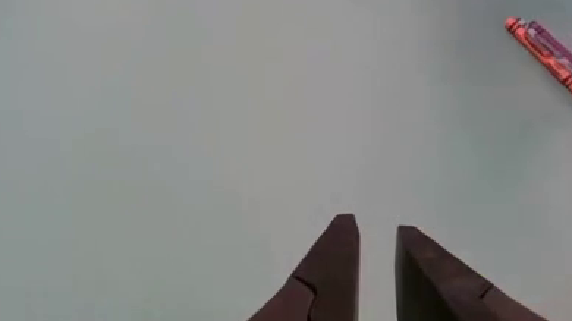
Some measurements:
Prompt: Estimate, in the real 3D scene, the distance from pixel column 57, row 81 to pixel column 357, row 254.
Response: 7.3 inches

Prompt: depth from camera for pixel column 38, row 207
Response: 7.4 inches

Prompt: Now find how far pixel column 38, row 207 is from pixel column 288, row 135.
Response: 4.3 inches

